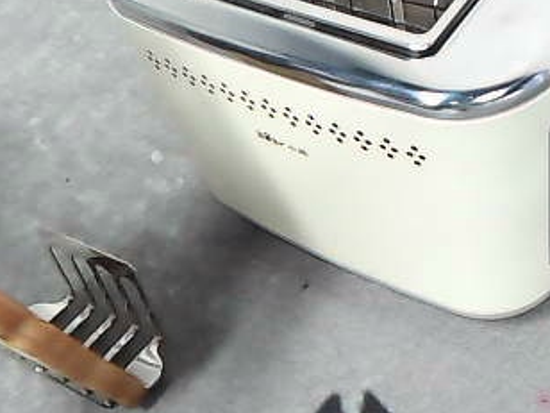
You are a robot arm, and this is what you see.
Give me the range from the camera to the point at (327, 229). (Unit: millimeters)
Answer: ~453mm
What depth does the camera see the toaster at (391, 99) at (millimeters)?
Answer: ~326mm
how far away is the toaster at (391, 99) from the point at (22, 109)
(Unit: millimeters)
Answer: ~439mm
